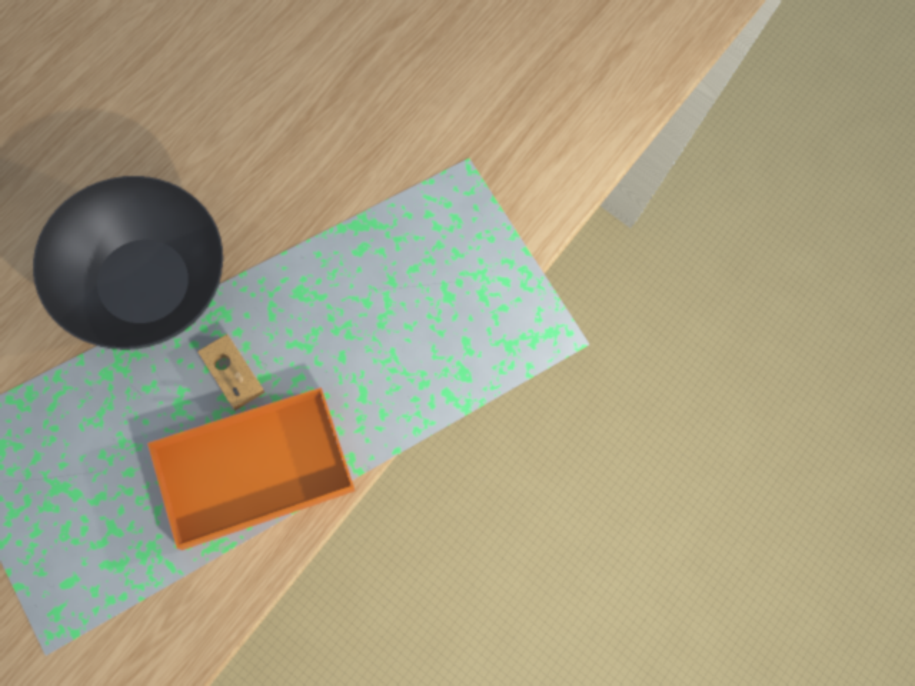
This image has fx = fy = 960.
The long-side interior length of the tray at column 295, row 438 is 16.6 cm.
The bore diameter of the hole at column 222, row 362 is 1.7 cm.
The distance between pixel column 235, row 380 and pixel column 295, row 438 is 8.1 cm.
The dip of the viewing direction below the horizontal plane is 73°.
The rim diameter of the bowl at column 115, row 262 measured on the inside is 17.4 cm.
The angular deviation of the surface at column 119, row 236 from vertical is 49°.
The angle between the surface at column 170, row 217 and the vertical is 42°.
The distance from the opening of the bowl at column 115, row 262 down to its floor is 5.8 cm.
